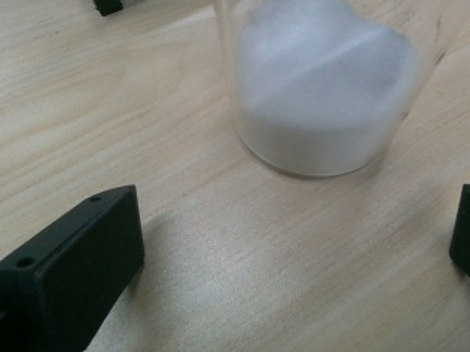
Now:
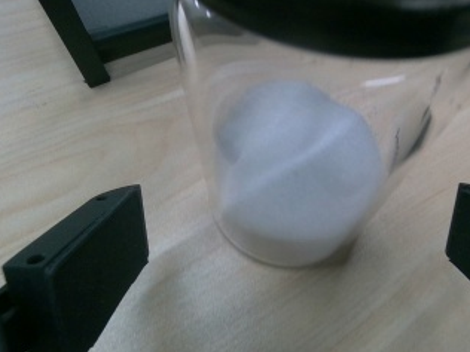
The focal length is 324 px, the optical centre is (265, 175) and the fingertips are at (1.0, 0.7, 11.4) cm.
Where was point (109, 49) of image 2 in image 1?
out of view
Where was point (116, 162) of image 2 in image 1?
[133, 85]
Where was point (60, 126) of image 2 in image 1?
[74, 54]
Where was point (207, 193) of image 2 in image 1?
[230, 110]
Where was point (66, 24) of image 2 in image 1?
out of view
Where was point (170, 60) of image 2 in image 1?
out of view
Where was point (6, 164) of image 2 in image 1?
[23, 89]
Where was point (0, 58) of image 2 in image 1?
out of view
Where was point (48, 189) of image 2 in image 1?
[66, 112]
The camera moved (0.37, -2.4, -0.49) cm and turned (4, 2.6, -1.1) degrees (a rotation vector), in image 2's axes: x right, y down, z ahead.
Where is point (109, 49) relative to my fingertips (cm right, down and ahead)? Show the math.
Same point in image 1: out of view, so can't triangulate
Estimated depth ≈ 16.7 cm
Right of the camera = (x - centre x) * depth / focal length = (109 - 265) * 16.7 / 324 = -8.0 cm
Down from the camera = (y - centre y) * depth / focal length = (49 - 175) * 16.7 / 324 = -6.5 cm
Offset = (right, down, depth) - fingertips = (-8.0, -6.5, 16.7) - (1.0, 0.7, 11.4) = (-9.0, -7.2, 5.3) cm
If I closed now, would that point be between the fingertips? no
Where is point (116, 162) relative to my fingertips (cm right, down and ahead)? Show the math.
Same point in image 1: (133, 85)
Lens distortion: small
With the camera's turn undone = (133, 85) rotated by (-4, -2.6, 1.1) degrees = (120, 105)
Disparity in y = 105 - 162 = -57 px
Pixels from centre = 105 - 175 = -70 px
Depth = (focal length * move down - pixels from centre * move ahead) / disparity = (324 * (-2.4) - (-70) * (-0.49)) / (-57) = (-777.6 - 34.3) / (-57) = -811.9 / (-57) = 14.2 cm
Right of the camera = (x - centre x) * depth / focal length = (116 - 265) * 14.2 / 324 = -6.5 cm
Down from the camera = (y - centre y) * depth / focal length = (162 - 175) * 14.2 / 324 = -0.6 cm
Offset = (right, down, depth) - fingertips = (-6.5, -0.6, 14.2) - (1.0, 0.7, 11.4) = (-7.5, -1.3, 2.8) cm
If I closed now, would that point be between the fingertips? no
